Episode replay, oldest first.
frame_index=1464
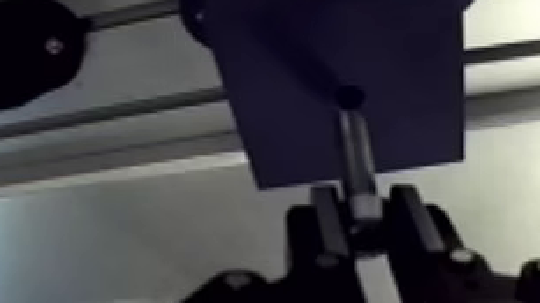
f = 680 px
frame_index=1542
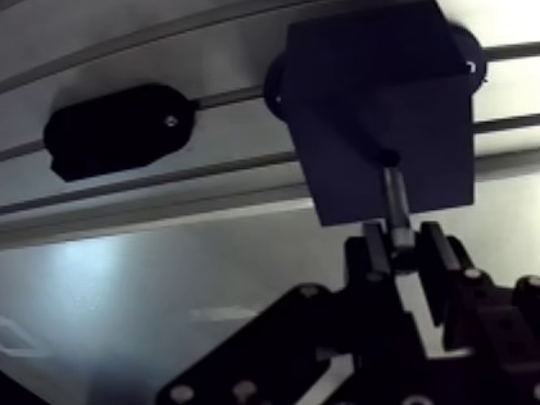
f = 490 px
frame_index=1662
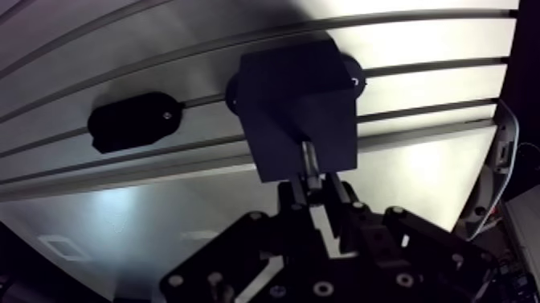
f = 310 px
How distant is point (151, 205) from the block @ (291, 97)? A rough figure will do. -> 0.26 meters.
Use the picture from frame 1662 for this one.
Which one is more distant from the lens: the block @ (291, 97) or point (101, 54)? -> Point (101, 54).
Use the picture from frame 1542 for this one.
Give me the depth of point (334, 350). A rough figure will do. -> 0.13 meters.
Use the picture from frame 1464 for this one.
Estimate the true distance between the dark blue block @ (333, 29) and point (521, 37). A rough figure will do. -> 0.13 meters.
